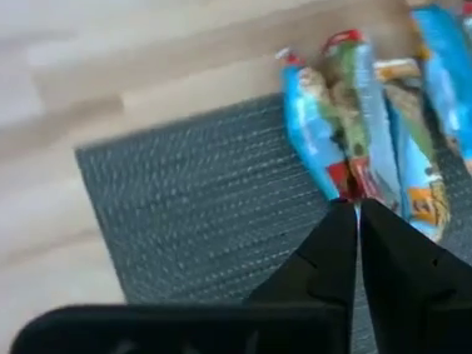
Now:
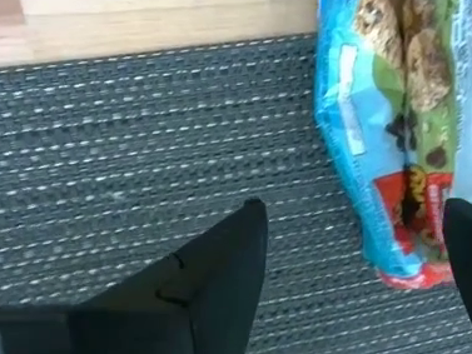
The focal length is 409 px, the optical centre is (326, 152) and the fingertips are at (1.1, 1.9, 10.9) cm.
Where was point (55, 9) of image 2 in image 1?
[140, 102]
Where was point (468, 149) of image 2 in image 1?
[381, 143]
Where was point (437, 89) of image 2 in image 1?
[352, 112]
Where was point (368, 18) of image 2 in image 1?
[307, 82]
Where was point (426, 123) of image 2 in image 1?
[349, 132]
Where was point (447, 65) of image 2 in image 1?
[356, 99]
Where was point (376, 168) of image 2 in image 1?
[326, 161]
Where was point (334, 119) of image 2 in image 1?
[300, 137]
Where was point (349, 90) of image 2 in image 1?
[305, 121]
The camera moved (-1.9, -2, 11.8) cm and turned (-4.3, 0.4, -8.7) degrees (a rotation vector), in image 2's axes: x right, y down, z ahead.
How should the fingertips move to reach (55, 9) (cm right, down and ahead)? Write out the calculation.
Match in image 1: (140, 102)
Lens distortion: small
Without the rotation = (140, 102) rotated by (4.3, -0.4, 8.7) degrees = (146, 42)
Shift in x = 146 − 55 = 91 px
Pixels from centre = 146 − 326 = -180 px
Depth = (focal length × move right − pixels from centre × move ahead) / shift = (409 × (-1.9) − (-180) × 11.8) / 91 = (-777.1 − (-2124)) / 91 = 1346.9 / 91 = 14.8 cm
Right of the camera ≈ -10.0 cm
Down from the camera ≈ -5.2 cm
Offset = (right, down, depth) − fingertips = (-10.0, -5.2, 14.8) − (1.1, 1.9, 10.9) = (-11.1, -7.1, 3.9) cm
Between the fingers? no
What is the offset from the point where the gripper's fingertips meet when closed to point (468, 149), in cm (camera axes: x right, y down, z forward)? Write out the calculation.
Match in image 1: (381, 143)
Lens distortion: small
Without the rotation = (381, 143) rotated by (4.3, -0.4, 8.7) degrees = (381, 121)
Shift in x = 381 − 468 = -87 px
Pixels from centre = 381 − 326 = 55 px
Depth = (focal length × move right − pixels from centre × move ahead) / shift = (409 × (-1.9) − 55 × 11.8) / (-87) = (-777.1 − 649) / (-87) = -1426.1 / (-87) = 16.4 cm
Right of the camera = (x − centre x) × depth / focal length = (468 − 326) × 16.4 / 409 = 5.7 cm
Down from the camera = (y − centre y) × depth / focal length = (149 − 152) × 16.4 / 409 = -0.1 cm
Offset = (right, down, depth) − fingertips = (5.7, -0.1, 16.4) − (1.1, 1.9, 10.9) = (4.6, -2.0, 5.5) cm
Between the fingers? no
